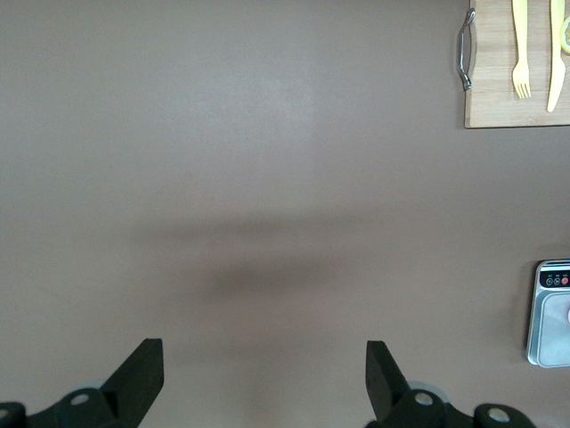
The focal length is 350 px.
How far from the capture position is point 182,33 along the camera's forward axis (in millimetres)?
505

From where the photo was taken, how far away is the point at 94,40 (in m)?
0.498

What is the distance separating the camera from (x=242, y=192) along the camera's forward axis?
0.556m

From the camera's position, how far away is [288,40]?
1.703 ft

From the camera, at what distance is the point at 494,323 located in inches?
25.10

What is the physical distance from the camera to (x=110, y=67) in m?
0.506

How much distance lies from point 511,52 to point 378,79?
215 mm

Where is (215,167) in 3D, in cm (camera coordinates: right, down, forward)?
(-11.5, -8.0, 54.5)

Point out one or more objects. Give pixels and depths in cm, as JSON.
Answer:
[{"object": "scale", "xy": [552, 312], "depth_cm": 60.8}, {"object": "board", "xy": [499, 98], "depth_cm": 55.2}]

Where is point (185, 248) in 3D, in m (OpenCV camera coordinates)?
(-0.167, 0.050, 0.565)

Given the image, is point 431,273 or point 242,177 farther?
point 431,273

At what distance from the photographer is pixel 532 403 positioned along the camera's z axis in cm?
67.6

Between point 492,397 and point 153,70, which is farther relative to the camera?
point 492,397

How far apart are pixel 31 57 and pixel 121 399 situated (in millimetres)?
574

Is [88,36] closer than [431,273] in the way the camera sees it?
Yes

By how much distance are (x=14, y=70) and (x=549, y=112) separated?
0.828 m

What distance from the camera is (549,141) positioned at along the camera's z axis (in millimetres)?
582

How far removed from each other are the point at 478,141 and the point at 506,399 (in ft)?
1.659
